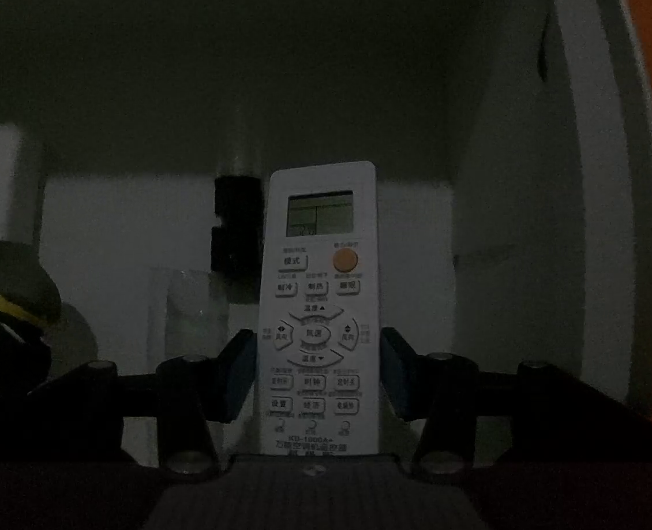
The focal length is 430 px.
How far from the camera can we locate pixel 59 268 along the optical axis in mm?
186

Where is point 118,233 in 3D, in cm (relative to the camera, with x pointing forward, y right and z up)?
(18.8, -9.9, 1.4)

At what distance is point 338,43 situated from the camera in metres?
0.197

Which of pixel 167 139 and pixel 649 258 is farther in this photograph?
pixel 167 139

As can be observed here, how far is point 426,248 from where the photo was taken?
0.197 m

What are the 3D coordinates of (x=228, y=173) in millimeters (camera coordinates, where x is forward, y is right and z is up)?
(192, -45, 42)

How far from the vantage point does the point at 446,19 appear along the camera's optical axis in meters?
0.172

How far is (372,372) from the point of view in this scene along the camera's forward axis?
12.8 cm

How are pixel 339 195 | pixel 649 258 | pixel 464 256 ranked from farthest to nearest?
1. pixel 464 256
2. pixel 339 195
3. pixel 649 258

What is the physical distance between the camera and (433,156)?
19.8 cm

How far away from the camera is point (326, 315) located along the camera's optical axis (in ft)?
0.448

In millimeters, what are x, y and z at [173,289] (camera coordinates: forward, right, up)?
(185, -68, -12)

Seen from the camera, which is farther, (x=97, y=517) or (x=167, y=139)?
(x=167, y=139)

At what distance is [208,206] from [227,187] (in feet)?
0.047

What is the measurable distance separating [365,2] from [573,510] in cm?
19.5

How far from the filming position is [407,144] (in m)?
0.197

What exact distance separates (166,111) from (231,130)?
0.116 feet

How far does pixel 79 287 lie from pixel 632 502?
219 millimetres

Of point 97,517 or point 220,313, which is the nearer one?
point 97,517

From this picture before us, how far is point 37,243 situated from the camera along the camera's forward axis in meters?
0.186

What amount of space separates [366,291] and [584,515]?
0.101 m

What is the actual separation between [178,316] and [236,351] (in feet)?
0.246

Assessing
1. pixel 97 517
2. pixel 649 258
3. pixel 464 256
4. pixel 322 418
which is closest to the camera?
pixel 97 517
